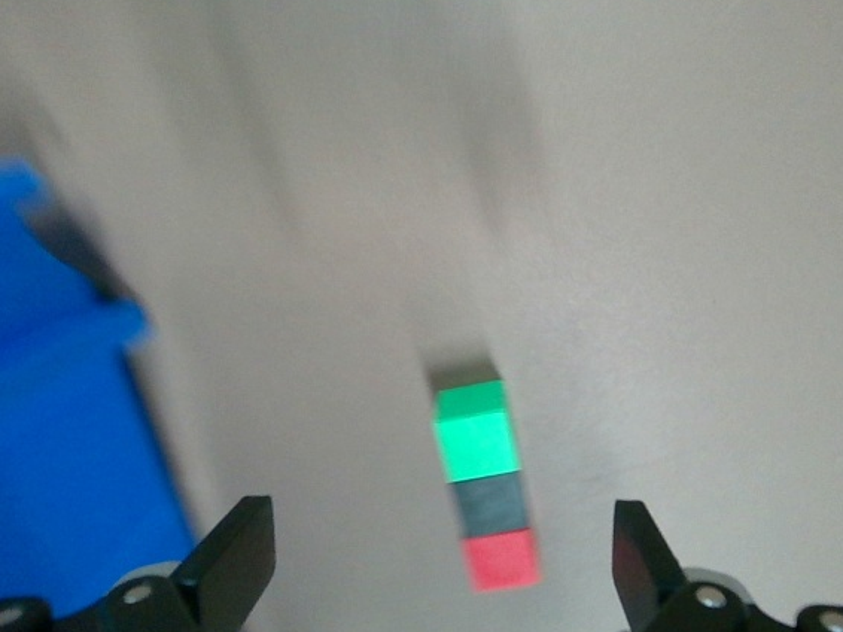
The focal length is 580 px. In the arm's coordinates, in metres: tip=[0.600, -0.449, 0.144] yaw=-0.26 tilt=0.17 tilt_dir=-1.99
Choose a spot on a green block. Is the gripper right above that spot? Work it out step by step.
Green block: pixel (471, 419)
Where the gripper would land: (469, 364)
Gap right in the image ≈ 0.002 m
Gap up in the image ≈ -0.012 m
Image right, in the arm's axes = (cos(yaw), sin(yaw)) = (cos(-0.26), sin(-0.26)) = (0.966, -0.257)
Image up, in the arm's axes = (-sin(yaw), cos(yaw)) = (0.257, 0.966)
Move = gap right × image right + gap up × image up = 0.002 × (0.966, -0.257) + (-0.012) × (0.257, 0.966) = (-0.001, -0.012) m
Target = tip + move = (0.600, -0.449) + (-0.001, -0.012) = (0.599, -0.461) m
Length of the move = √((-0.001)² + (-0.012)²) = 0.012 m
Lined up (within 0.02 m)? 0.012 < 0.02, so yes
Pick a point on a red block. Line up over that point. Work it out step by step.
Red block: pixel (501, 561)
Where the gripper would land: (469, 364)
Gap right in the image ≈ 0.016 m
Gap up in the image ≈ -0.095 m
Image right, in the arm's axes = (cos(yaw), sin(yaw)) = (cos(-0.26), sin(-0.26)) = (0.966, -0.257)
Image up, in the arm's axes = (-sin(yaw), cos(yaw)) = (0.257, 0.966)
Move = gap right × image right + gap up × image up = 0.016 × (0.966, -0.257) + (-0.095) × (0.257, 0.966) = (-0.009, -0.096) m
Target = tip + move = (0.600, -0.449) + (-0.009, -0.096) = (0.591, -0.545) m
Length of the move = √((-0.009)² + (-0.096)²) = 0.096 m
Lined up to begin with (within 0.02 m)? 0.096 ≥ 0.02, so no
